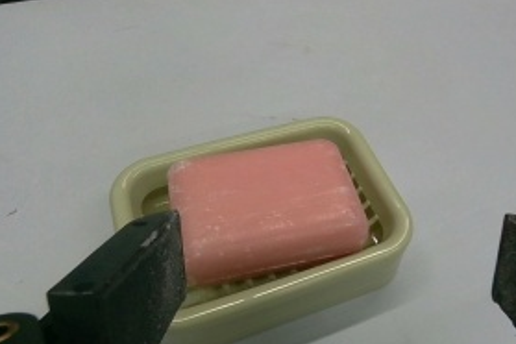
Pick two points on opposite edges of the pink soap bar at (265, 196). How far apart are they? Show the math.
Physical span ≈ 5.3 cm
Opposite edges: (256, 148), (280, 269)
Span in pixels = √((280 - 256)² + (269 - 148)²) = 123 px
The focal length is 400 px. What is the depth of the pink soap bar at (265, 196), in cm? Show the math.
Depth = focal length × physical span / span in pixels = 400 × 5.3 / 123 = 17.2 cm
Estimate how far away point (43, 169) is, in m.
0.217
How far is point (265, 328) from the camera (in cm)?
17.5
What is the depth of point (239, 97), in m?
0.256
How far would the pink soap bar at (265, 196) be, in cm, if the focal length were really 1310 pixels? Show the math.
Depth = focal length × physical span / span in pixels = 1310 × 5.3 / 123 = 56.4 cm
